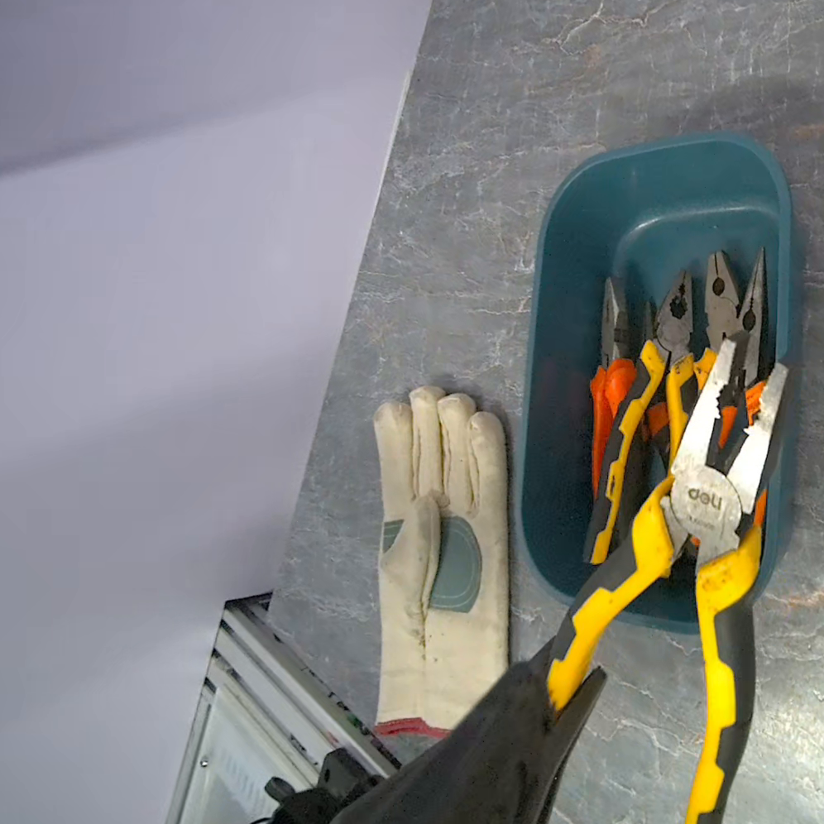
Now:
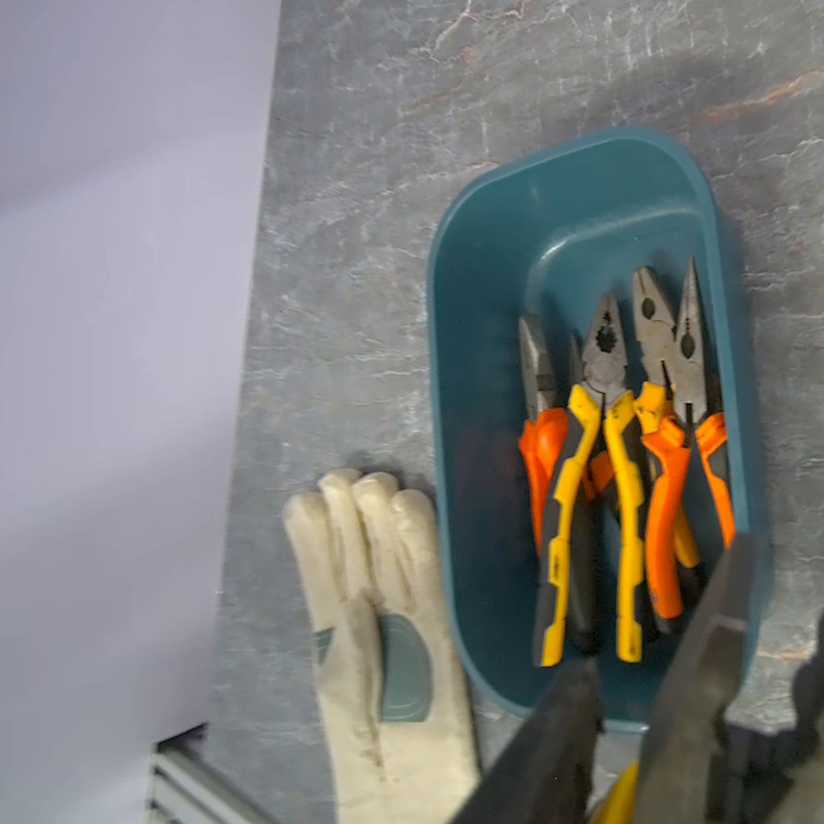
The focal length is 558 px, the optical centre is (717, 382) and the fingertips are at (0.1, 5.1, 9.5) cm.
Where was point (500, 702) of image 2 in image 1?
[541, 598]
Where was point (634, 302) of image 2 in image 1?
[707, 280]
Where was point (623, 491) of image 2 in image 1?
[674, 436]
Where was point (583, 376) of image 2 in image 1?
[655, 335]
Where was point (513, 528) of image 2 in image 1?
[574, 454]
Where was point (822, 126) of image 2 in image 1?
out of view
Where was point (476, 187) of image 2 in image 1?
[590, 164]
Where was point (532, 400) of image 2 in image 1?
[607, 349]
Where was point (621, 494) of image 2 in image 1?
[672, 438]
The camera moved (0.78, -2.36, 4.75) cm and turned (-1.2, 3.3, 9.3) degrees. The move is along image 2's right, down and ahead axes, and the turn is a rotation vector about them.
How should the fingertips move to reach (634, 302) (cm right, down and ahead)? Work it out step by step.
Same point in image 1: (707, 280)
Lens distortion: small, but non-square pixels can throw off triangulation
Depth by eye ≈ 29.4 cm
Right of the camera ≈ -4.3 cm
Down from the camera ≈ -3.9 cm
From the fingertips = (right, down, depth) - fingertips = (-4.3, -3.9, 29.4) - (0.1, 5.1, 9.5) = (-4.4, -9.0, 19.9) cm
Would the fingertips close on that exact spot? no
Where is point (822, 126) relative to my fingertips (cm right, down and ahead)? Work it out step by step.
Same point in image 1: out of view, so can't triangulate
Depth by eye ≈ 27.9 cm
Right of the camera ≈ 5.3 cm
Down from the camera ≈ -11.9 cm
From the fingertips = (right, down, depth) - fingertips = (5.3, -11.9, 27.9) - (0.1, 5.1, 9.5) = (5.2, -17.0, 18.4) cm
Would the fingertips close on that exact spot? no
